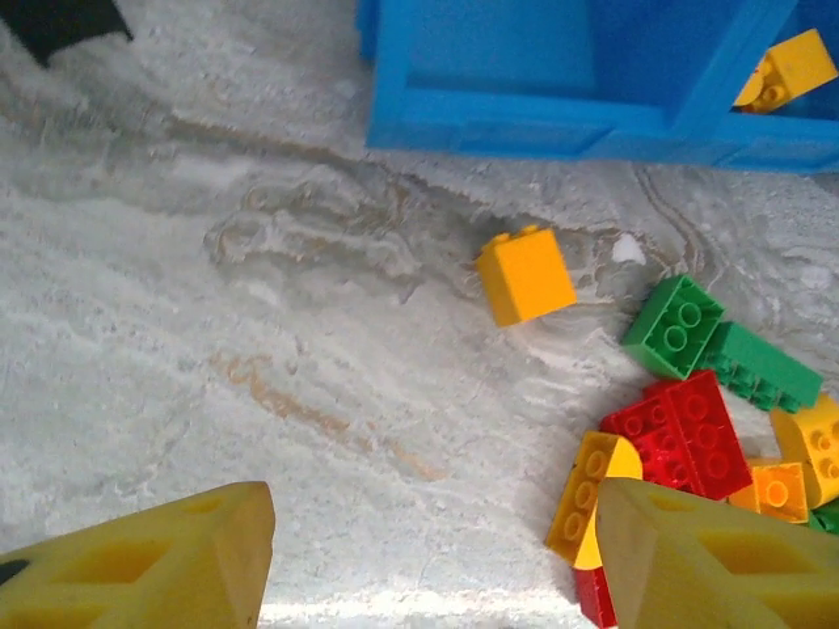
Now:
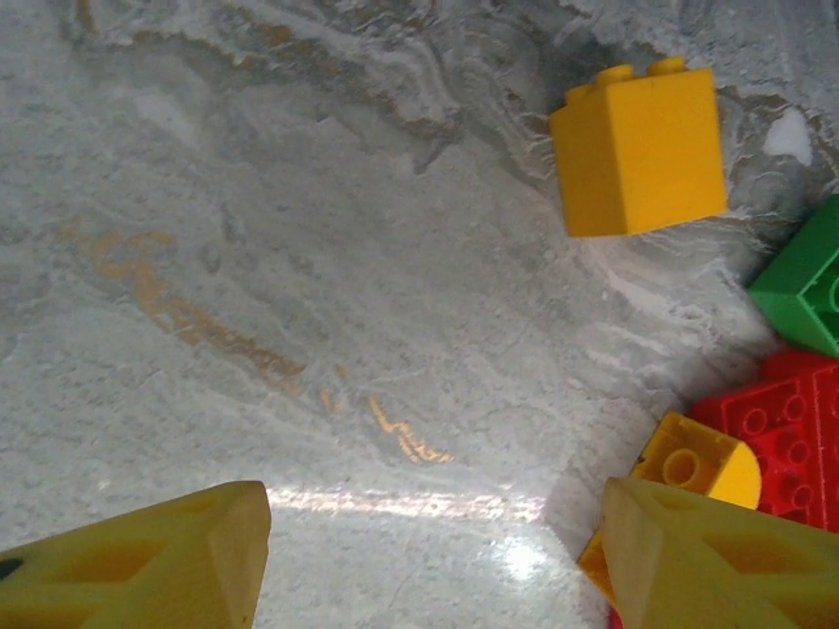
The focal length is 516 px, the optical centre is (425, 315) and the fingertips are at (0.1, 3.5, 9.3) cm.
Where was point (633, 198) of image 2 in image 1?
[521, 301]
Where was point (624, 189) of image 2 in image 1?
[514, 298]
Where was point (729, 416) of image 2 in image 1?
[617, 425]
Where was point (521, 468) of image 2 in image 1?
[493, 478]
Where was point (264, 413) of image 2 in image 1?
[327, 455]
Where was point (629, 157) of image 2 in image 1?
[514, 281]
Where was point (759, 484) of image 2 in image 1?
[641, 466]
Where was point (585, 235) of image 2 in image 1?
[506, 325]
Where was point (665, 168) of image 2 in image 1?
[535, 283]
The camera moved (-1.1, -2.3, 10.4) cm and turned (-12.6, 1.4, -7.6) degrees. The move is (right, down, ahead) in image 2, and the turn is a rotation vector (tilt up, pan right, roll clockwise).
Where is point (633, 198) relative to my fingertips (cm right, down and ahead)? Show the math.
In image 1: (521, 301)
Lens distortion: small
Without the rotation = (521, 301) rotated by (12.6, -1.4, 7.6) degrees = (519, 198)
Shift in x = 519 − 633 = -114 px
Pixels from centre = 519 − 425 = 94 px
Depth = (focal length × move right − pixels from centre × move ahead) ÷ shift = (516 × (-1.1) − 94 × 10.4) ÷ (-114) = (-567.6 − 977.6) ÷ (-114) = -1545.2 ÷ (-114) = 13.6 cm
Right of the camera = (x − centre x) × depth ÷ focal length = (633 − 425) × 13.6 ÷ 516 = 5.5 cm
Down from the camera = (y − centre y) × depth ÷ focal length = (198 − 315) × 13.6 ÷ 516 = -3.1 cm
Offset = (right, down, depth) − fingertips = (5.5, -3.1, 13.6) − (0.1, 3.5, 9.3) = (5.4, -6.6, 4.3) cm
Between the fingers? no
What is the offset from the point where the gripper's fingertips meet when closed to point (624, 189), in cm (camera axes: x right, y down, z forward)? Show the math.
In image 1: (514, 298)
Lens distortion: small
Without the rotation = (514, 298) rotated by (12.6, -1.4, 7.6) degrees = (513, 194)
Shift in x = 513 − 624 = -111 px
Pixels from centre = 513 − 425 = 88 px
Depth = (focal length × move right − pixels from centre × move ahead) ÷ shift = (516 × (-1.1) − 88 × 10.4) ÷ (-111) = (-567.6 − 915.2) ÷ (-111) = -1482.8 ÷ (-111) = 13.4 cm
Right of the camera = (x − centre x) × depth ÷ focal length = (624 − 425) × 13.4 ÷ 516 = 5.2 cm
Down from the camera = (y − centre y) × depth ÷ focal length = (189 − 315) × 13.4 ÷ 516 = -3.3 cm
Offset = (right, down, depth) − fingertips = (5.2, -3.3, 13.4) − (0.1, 3.5, 9.3) = (5.1, -6.8, 4.1) cm
Between the fingers? no
